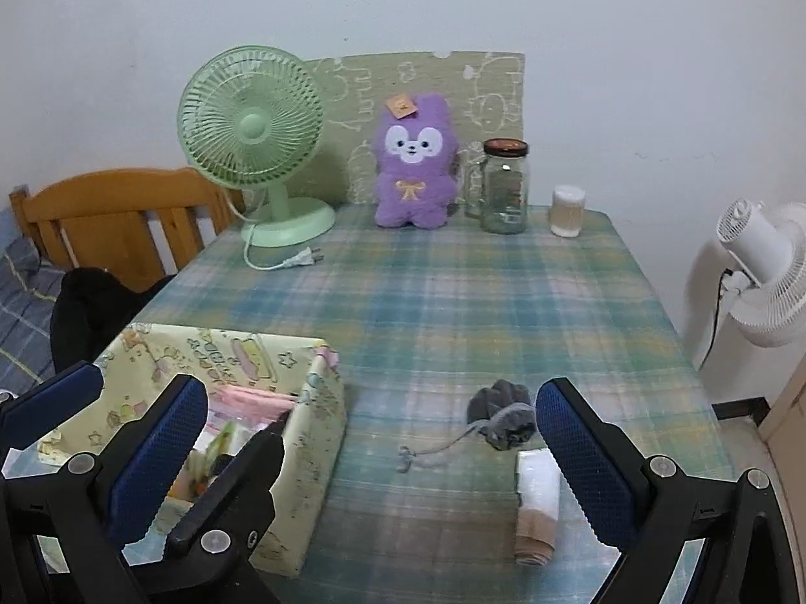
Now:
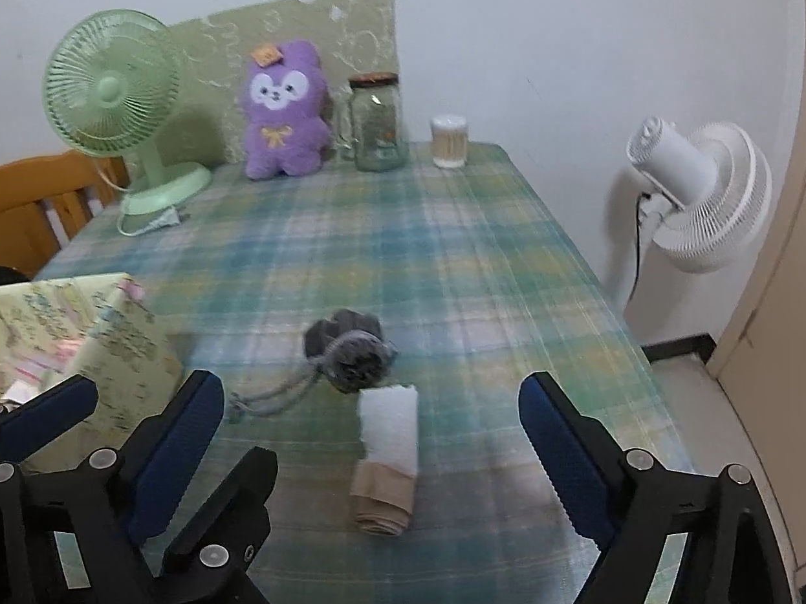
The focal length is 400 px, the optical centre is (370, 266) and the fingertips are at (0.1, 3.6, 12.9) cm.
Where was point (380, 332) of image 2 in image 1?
[530, 401]
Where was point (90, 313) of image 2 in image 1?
[272, 369]
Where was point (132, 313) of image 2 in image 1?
[328, 378]
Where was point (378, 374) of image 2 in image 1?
[529, 438]
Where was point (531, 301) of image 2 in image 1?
[641, 379]
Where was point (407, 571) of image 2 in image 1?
[545, 593]
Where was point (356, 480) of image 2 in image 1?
[519, 523]
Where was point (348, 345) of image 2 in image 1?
[514, 415]
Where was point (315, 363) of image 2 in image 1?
[480, 426]
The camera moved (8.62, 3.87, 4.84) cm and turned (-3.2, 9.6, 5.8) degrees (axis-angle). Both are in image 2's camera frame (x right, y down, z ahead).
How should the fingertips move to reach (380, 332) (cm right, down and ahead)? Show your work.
Same point in image 1: (530, 401)
Lens distortion: too large to triangulate
Estimated depth ~ 28.4 cm
Right of the camera = (x - centre x) * depth / focal length = (380 - 370) * 28.4 / 400 = 0.7 cm
Down from the camera = (y - centre y) * depth / focal length = (332 - 266) * 28.4 / 400 = 4.7 cm
From the fingertips = (right, down, depth) - fingertips = (0.7, 4.7, 28.4) - (0.1, 3.6, 12.9) = (0.6, 1.1, 15.5) cm
Would closing now pinch that exact spot? no
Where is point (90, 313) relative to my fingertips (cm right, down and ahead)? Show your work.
Same point in image 1: (272, 369)
Lens distortion: too large to triangulate
Estimated depth ~ 24.1 cm
Right of the camera ~ -20.7 cm
Down from the camera ~ 3.5 cm
From the fingertips = (right, down, depth) - fingertips = (-20.7, 3.5, 24.1) - (0.1, 3.6, 12.9) = (-20.8, -0.1, 11.2) cm
Would closing now pinch that exact spot? no
